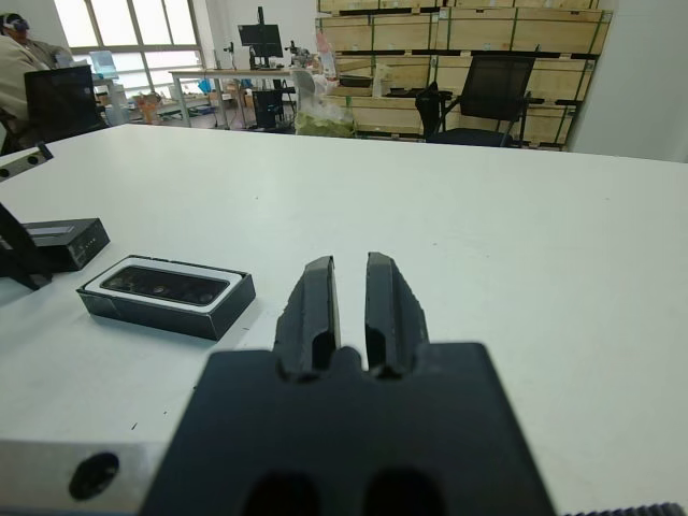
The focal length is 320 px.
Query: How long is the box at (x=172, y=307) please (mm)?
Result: 109
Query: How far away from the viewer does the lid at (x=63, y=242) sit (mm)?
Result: 262
